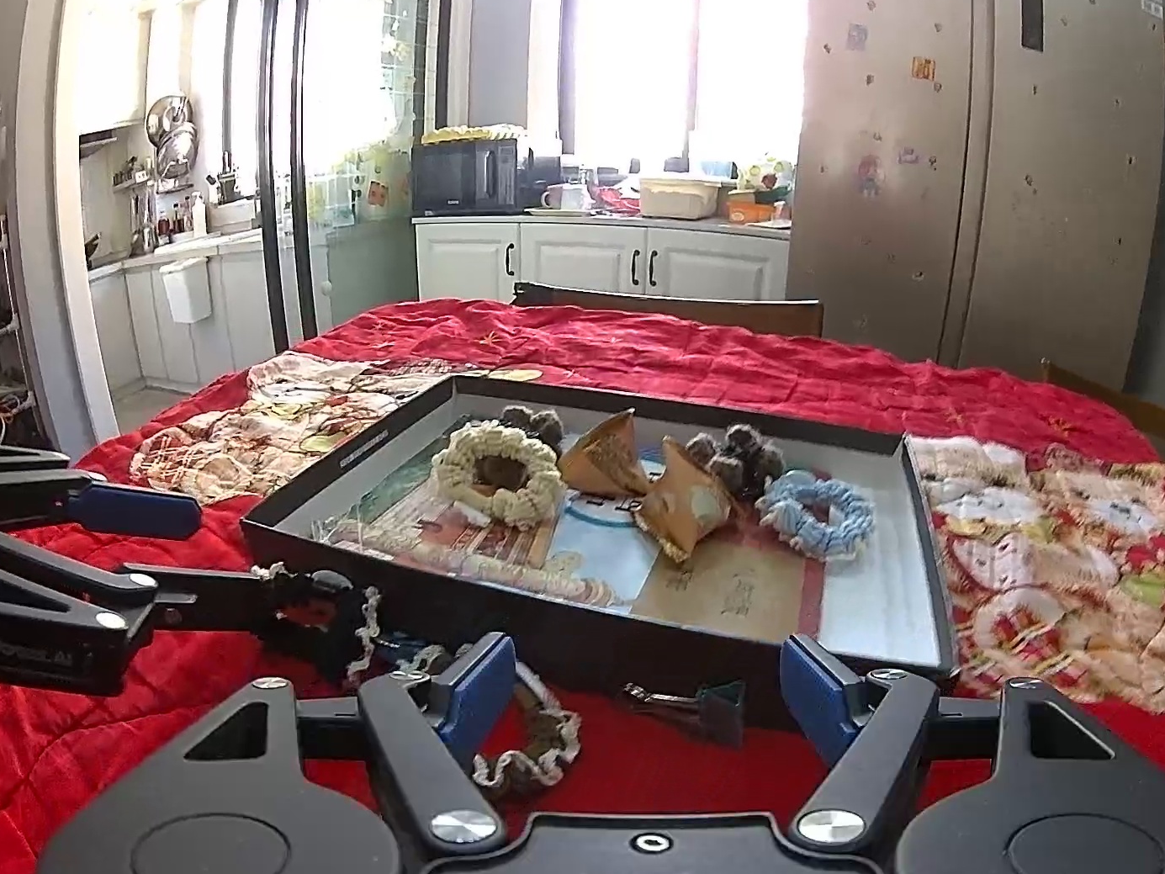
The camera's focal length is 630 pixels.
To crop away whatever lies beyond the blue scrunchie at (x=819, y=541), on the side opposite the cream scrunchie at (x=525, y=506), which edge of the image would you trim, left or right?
Right.
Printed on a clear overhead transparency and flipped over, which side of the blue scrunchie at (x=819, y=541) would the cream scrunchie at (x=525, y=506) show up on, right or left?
Right.
